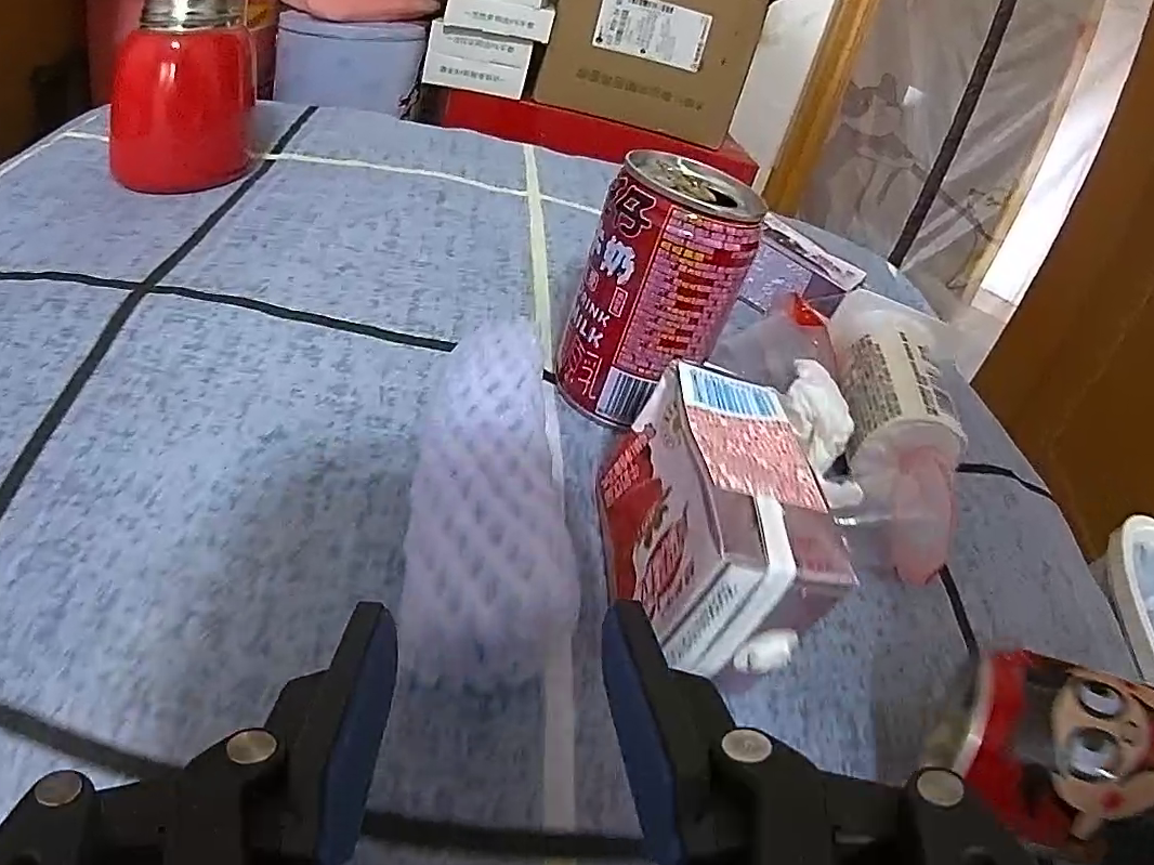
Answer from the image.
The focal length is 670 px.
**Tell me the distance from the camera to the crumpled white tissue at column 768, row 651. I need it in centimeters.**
13.7 cm

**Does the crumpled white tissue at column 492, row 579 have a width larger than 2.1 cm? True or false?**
true

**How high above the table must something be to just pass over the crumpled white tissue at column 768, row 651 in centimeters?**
2.7 cm

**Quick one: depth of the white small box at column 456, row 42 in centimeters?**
65.3 cm

